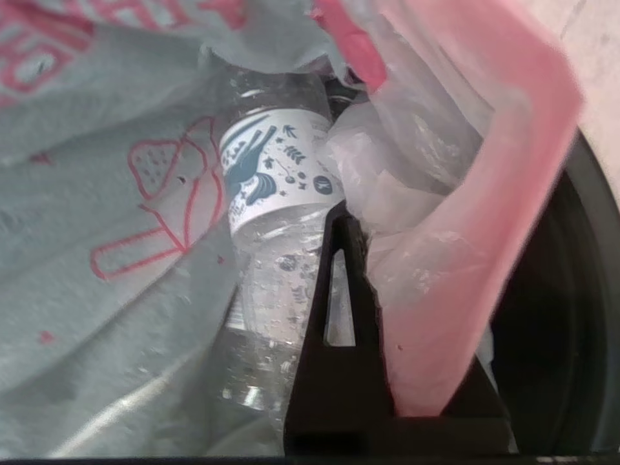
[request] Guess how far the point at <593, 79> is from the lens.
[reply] about 31.3 centimetres
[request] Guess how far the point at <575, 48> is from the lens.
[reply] about 30.9 centimetres
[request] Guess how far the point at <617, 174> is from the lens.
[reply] about 33.2 centimetres
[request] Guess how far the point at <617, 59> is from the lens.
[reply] about 30.5 centimetres
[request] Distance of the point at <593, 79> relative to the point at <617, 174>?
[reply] about 8.2 centimetres
